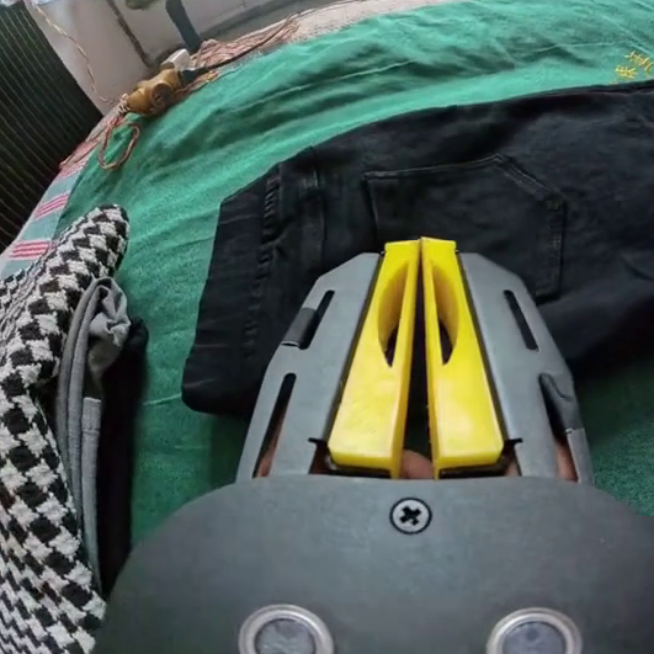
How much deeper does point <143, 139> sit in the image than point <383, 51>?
12.4 cm

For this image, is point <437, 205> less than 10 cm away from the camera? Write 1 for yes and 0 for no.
0

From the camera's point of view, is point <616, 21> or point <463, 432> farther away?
point <616, 21>

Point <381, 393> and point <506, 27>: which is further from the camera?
point <506, 27>

